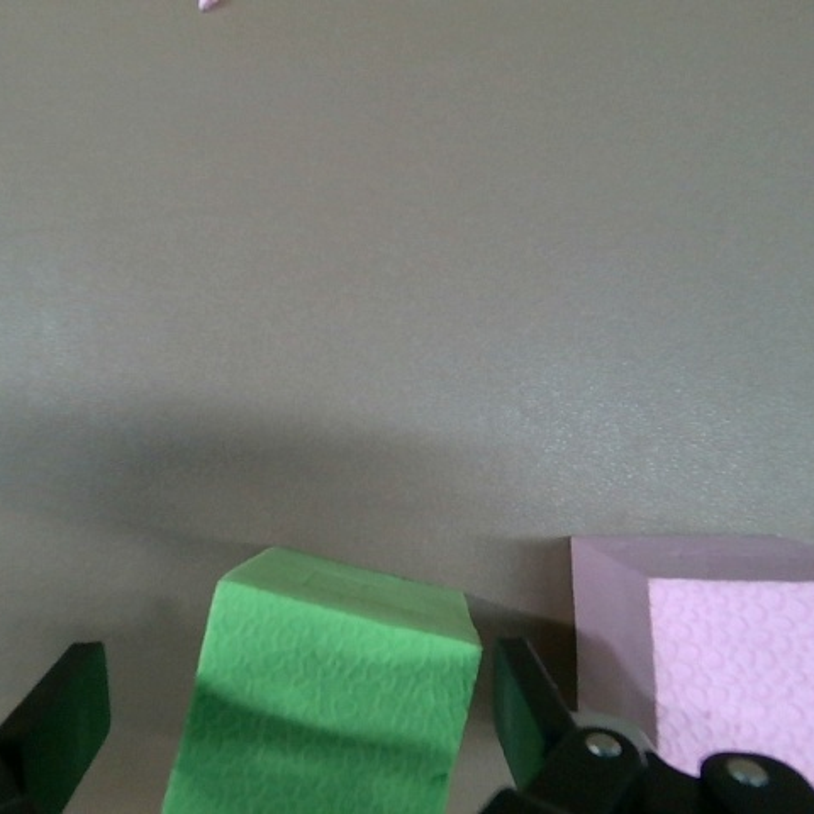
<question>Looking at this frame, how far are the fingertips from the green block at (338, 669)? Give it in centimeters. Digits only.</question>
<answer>3.6</answer>
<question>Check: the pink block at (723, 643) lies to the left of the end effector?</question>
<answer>No</answer>
